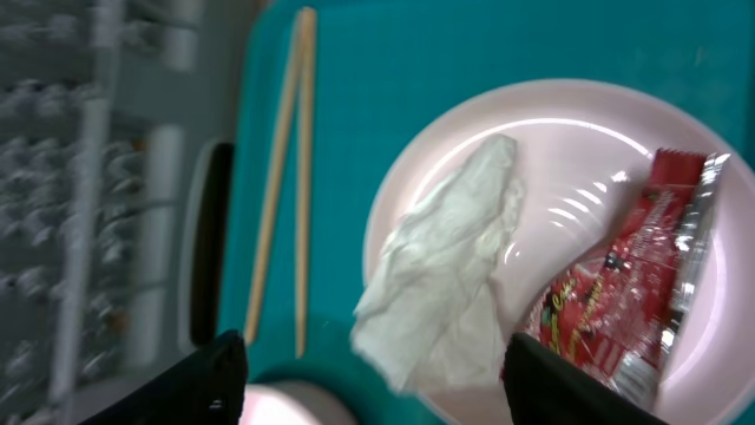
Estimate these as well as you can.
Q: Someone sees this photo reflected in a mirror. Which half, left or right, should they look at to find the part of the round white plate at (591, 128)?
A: left
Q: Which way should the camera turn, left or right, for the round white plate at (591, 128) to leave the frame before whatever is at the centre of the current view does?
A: left
